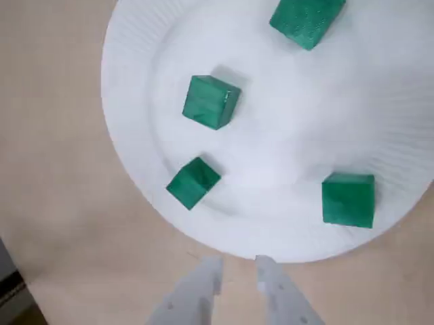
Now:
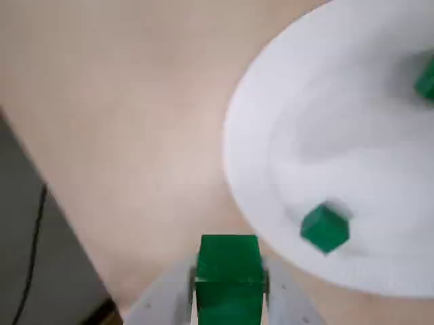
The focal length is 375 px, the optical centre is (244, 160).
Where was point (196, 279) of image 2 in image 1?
on the gripper
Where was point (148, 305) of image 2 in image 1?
on the gripper
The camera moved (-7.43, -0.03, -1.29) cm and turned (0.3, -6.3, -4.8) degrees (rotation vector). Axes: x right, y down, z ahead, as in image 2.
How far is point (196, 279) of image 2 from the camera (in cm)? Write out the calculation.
In image 1: it moves with the camera, so can't triangulate
Estimated depth ≈ 11.6 cm
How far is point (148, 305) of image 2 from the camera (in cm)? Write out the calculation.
In image 1: it moves with the camera, so can't triangulate
Estimated depth ≈ 9.6 cm
